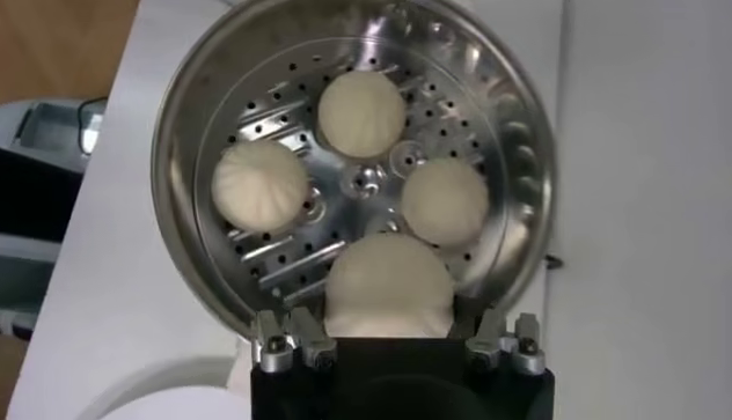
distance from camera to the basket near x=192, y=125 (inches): 11.9
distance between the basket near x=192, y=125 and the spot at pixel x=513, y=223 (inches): 10.6
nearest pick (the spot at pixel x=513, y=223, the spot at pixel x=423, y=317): spot at pixel x=423, y=317
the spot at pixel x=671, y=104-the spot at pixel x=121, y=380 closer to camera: spot at pixel x=121, y=380
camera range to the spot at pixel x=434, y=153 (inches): 13.8
